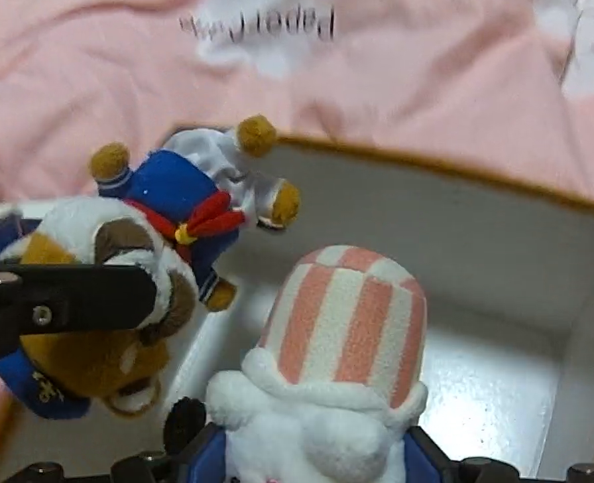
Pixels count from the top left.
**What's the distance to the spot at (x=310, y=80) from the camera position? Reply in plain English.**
Approximately 15.8 in.

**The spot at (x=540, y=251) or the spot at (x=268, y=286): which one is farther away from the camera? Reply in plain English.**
That would be the spot at (x=268, y=286).

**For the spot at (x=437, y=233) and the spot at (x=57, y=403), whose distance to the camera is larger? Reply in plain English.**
The spot at (x=437, y=233) is deeper.

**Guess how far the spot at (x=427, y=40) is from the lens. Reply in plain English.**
Close to 13.7 in.

